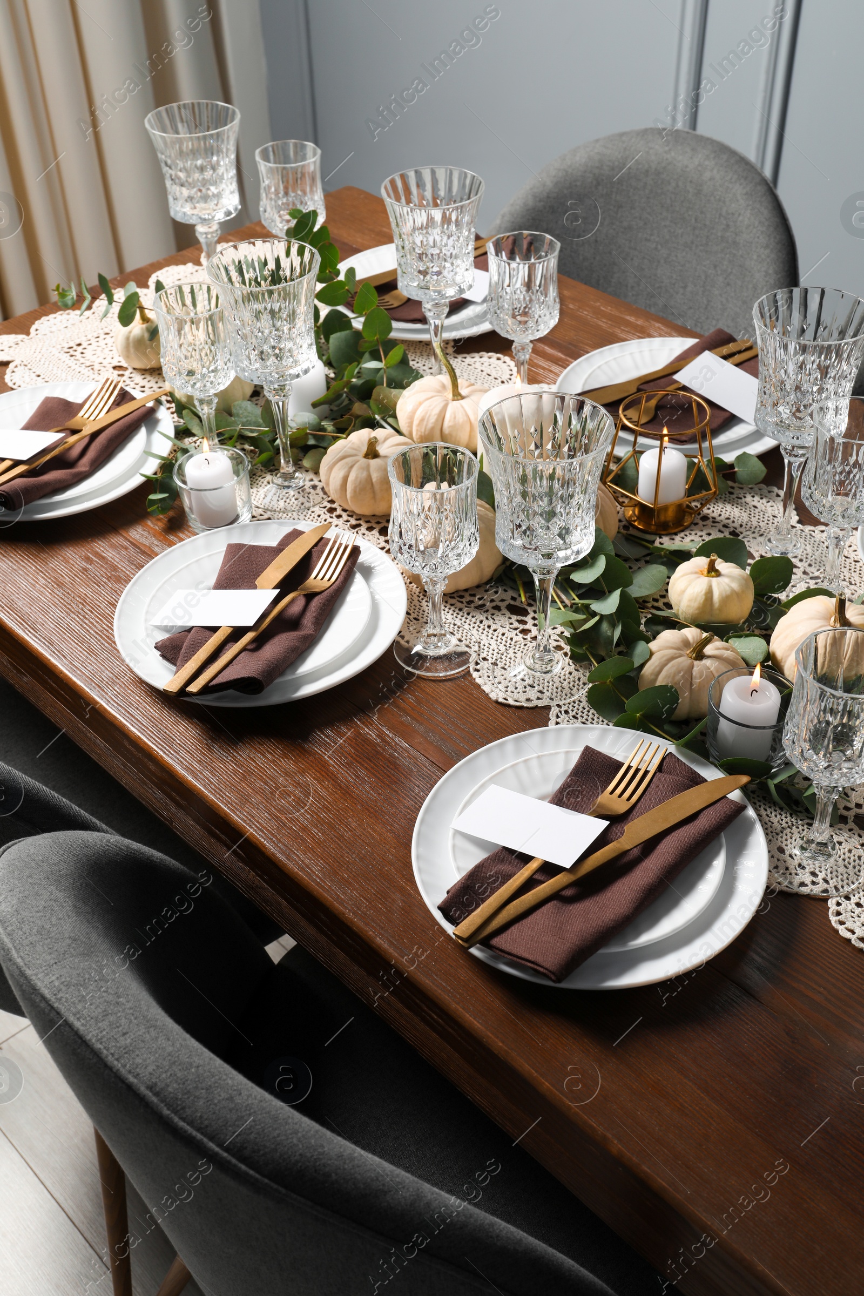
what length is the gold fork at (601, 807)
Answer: About 198 mm.
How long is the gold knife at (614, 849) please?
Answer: About 225 mm.
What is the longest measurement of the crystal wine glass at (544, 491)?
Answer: About 215 mm.
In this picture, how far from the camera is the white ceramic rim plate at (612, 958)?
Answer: About 981 mm.
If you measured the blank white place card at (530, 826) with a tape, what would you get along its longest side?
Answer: About 91 mm.
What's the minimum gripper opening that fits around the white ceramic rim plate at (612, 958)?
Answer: About 227 mm.
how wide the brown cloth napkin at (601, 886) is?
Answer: About 96 mm.
